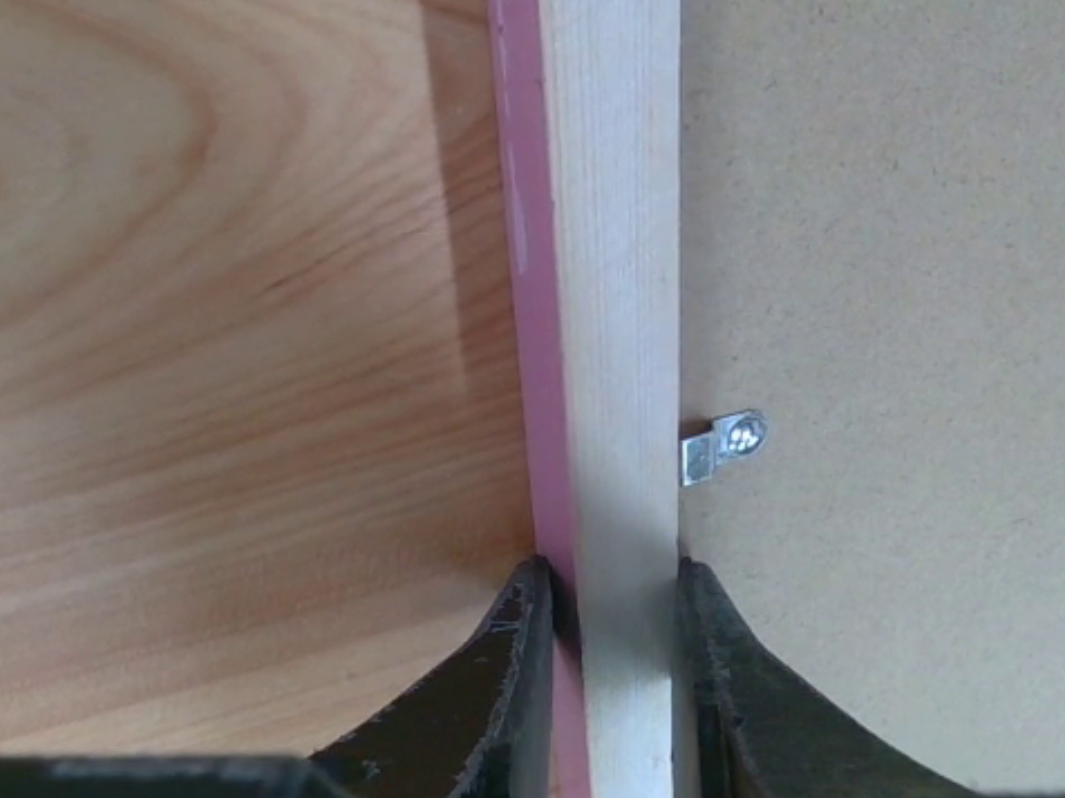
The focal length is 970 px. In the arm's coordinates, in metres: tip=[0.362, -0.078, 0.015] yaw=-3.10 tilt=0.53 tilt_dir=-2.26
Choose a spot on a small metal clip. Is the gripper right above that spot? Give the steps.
Small metal clip: at (737, 437)
Where the gripper would land: (617, 583)
Gap right in the image ≈ 0.021 m
Gap up in the image ≈ 0.020 m
Image right, in the arm's axes = (cos(yaw), sin(yaw)) = (cos(-3.10), sin(-3.10)) = (-0.999, -0.042)
Image up, in the arm's axes = (-sin(yaw), cos(yaw)) = (0.042, -0.999)
Move = gap right × image right + gap up × image up = 0.021 × (-0.999, -0.042) + 0.020 × (0.042, -0.999) = (-0.020, -0.021) m
Target = tip + move = (0.362, -0.078) + (-0.020, -0.021) = (0.342, -0.099) m
Length of the move = √((-0.020)² + (-0.021)²) = 0.029 m
Lined up (within 0.02 m)? 0.029 ≥ 0.02, so no
